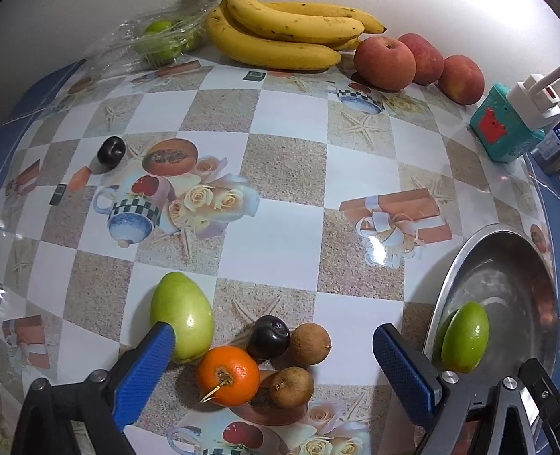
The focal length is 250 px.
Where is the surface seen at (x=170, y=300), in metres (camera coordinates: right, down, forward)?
(-0.060, 0.039, 0.121)

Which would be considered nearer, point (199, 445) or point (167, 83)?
point (199, 445)

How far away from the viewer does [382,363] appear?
92mm

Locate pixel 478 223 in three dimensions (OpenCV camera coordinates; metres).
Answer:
(0.197, -0.010, 0.187)

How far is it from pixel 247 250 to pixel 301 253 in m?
0.04

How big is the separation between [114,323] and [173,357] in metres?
0.07

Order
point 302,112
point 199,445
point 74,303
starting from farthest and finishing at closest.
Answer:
1. point 302,112
2. point 74,303
3. point 199,445

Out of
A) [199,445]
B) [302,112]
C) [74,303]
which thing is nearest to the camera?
[199,445]

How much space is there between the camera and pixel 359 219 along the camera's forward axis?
0.18 m

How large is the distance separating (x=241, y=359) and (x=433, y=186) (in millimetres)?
213

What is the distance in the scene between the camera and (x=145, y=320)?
0.14m

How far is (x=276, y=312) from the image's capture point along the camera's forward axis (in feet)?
0.50

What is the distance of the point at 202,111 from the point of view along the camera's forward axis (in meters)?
0.21

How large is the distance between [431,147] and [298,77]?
6.34 inches

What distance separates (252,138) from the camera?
7.94 inches

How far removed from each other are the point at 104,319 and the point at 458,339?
0.26m

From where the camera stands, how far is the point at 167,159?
0.19 meters

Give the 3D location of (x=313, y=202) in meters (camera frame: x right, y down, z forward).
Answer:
(0.025, -0.019, 0.183)

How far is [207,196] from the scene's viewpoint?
0.592ft

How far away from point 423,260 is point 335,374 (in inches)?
4.34

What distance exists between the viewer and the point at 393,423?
124 mm
